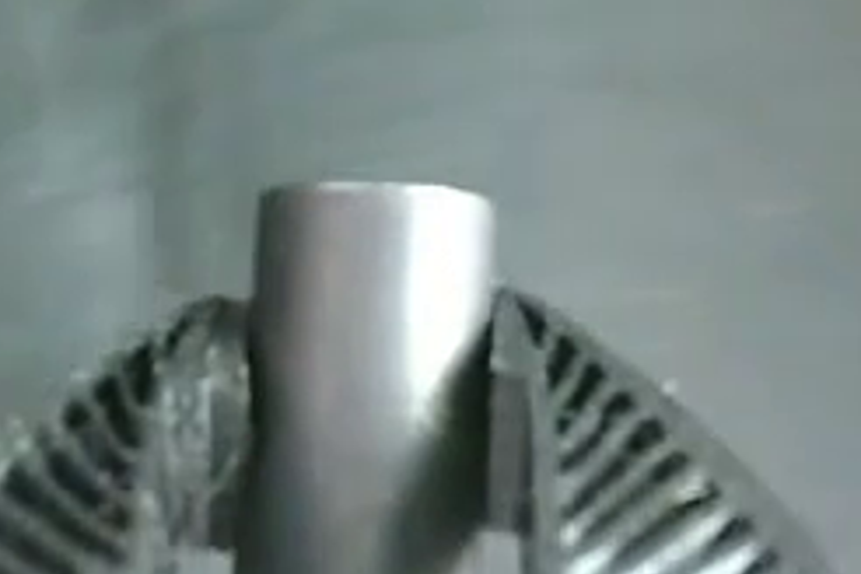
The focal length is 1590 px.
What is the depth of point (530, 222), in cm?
22.6
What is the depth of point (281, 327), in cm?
12.6
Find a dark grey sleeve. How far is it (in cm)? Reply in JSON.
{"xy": [351, 414], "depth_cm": 12.3}
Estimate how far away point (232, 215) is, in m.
0.206
